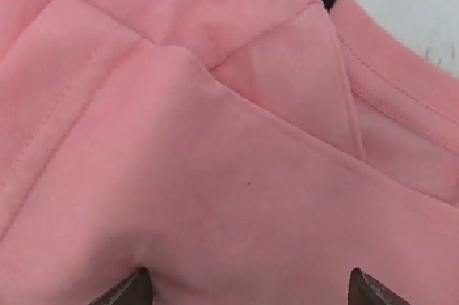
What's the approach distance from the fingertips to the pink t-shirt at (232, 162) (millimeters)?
26 mm ahead.
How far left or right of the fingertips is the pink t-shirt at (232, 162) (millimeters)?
It's 4 mm left.
